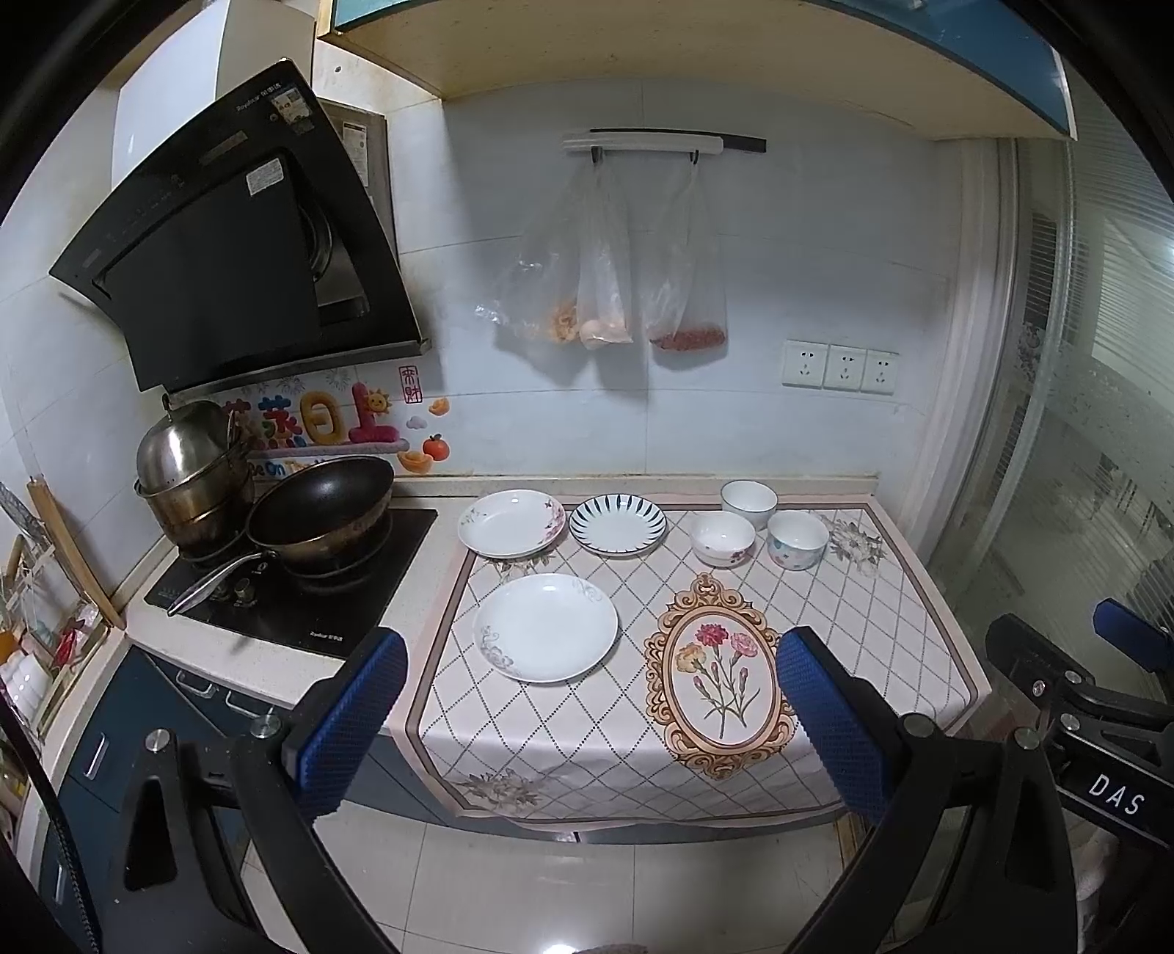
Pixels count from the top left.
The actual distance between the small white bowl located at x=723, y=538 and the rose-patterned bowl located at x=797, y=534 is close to 13.8cm.
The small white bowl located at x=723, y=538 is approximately 11.5cm in width.
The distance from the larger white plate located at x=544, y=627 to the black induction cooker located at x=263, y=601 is 55.4cm.
